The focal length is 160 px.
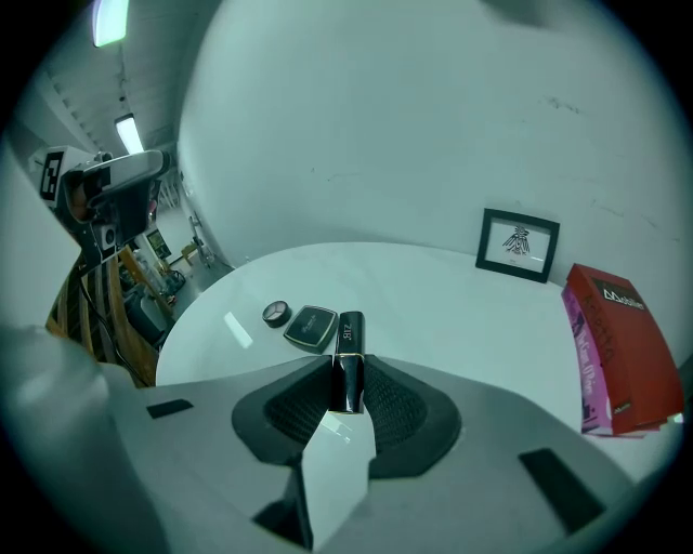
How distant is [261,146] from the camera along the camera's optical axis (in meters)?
0.49

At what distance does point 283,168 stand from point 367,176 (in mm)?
344

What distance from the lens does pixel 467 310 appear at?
0.21 meters

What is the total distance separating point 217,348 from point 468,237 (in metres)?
0.54

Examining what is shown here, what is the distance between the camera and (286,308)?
0.27m

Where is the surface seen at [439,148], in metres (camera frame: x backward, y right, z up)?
(-0.236, 0.172, 0.238)

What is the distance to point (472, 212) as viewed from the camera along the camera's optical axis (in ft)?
0.86

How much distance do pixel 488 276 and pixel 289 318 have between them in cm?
37.2

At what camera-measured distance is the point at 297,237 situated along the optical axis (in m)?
0.69

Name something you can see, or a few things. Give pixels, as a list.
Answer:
- black lipstick tube (350, 333)

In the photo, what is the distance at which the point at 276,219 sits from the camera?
71.3 centimetres

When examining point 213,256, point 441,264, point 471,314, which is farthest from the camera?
point 213,256

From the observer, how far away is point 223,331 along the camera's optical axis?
27.3 centimetres

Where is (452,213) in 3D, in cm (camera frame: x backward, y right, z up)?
(-29.2, 21.7, 12.8)

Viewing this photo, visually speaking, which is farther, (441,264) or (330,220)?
(330,220)

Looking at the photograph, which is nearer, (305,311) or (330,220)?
(305,311)

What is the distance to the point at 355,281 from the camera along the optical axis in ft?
1.05

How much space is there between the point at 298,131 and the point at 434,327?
0.59 meters
